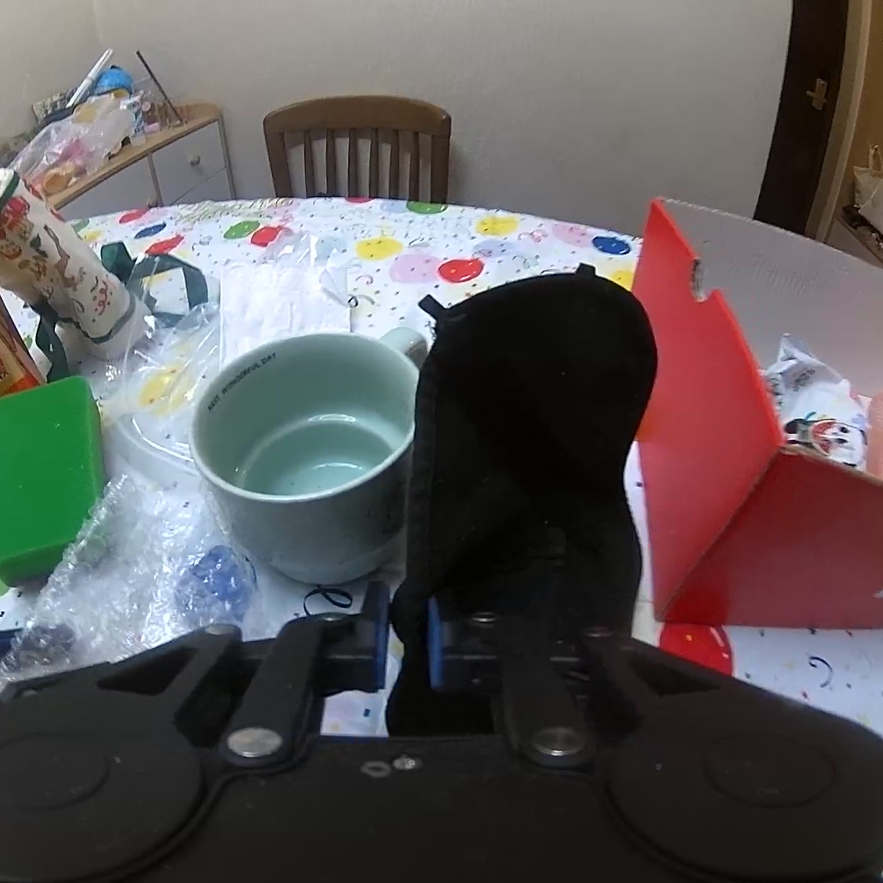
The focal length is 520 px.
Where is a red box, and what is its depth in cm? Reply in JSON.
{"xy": [765, 533], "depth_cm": 13.1}
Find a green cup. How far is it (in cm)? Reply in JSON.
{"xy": [302, 430], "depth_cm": 22.1}
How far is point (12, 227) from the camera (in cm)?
19.7
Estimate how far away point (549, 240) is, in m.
0.408
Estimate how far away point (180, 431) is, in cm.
26.4
